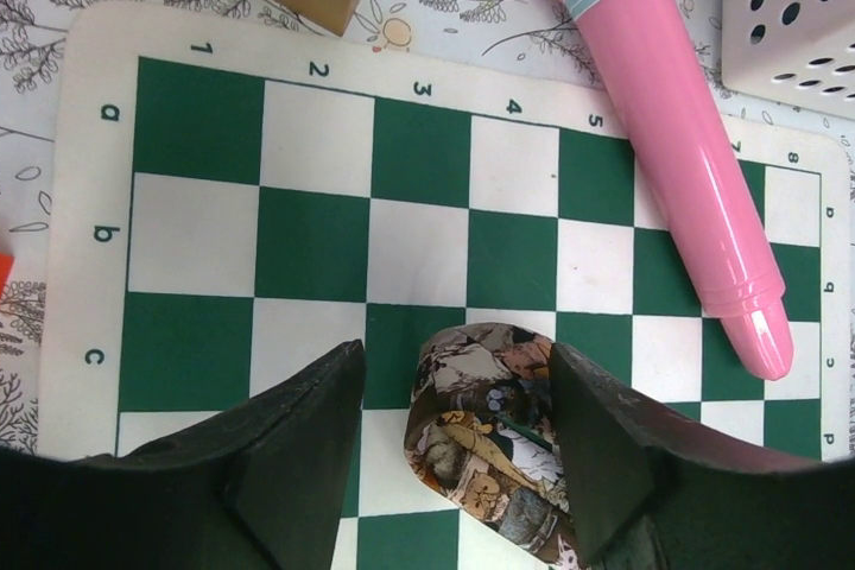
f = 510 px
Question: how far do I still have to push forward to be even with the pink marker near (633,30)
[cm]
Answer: 10.8 centimeters more.

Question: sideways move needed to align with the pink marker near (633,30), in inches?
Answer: About 2.6 inches right, I think.

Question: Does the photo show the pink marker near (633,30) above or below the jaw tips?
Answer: The pink marker near (633,30) appears above the jaw tips in the photo.

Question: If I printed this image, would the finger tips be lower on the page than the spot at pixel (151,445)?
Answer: No.

